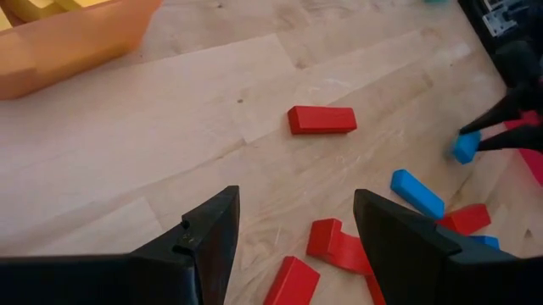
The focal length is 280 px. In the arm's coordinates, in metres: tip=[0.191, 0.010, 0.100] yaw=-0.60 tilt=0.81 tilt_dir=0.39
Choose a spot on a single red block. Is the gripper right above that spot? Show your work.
Single red block: at (321, 119)
Spot straight below the gripper: (209, 221)
Offset right in the picture ≈ 0.102 m
Offset up in the picture ≈ 0.100 m
Picture right, in the arm's axes = (cos(yaw), sin(yaw)) = (cos(-0.60), sin(-0.60)) = (0.825, -0.565)
Picture up, in the arm's axes = (-sin(yaw), cos(yaw)) = (0.565, 0.825)
Move = offset right * picture right + offset up * picture up = 0.102 * (0.825, -0.565) + 0.100 * (0.565, 0.825) = (0.141, 0.025) m
New position = tip + move = (0.191, 0.010) + (0.141, 0.025) = (0.332, 0.035) m
Distance to move = sqrt(0.141^2 + 0.025^2) = 0.143 m
Lined up (within 0.02 m)? 0.143 >= 0.02, so no
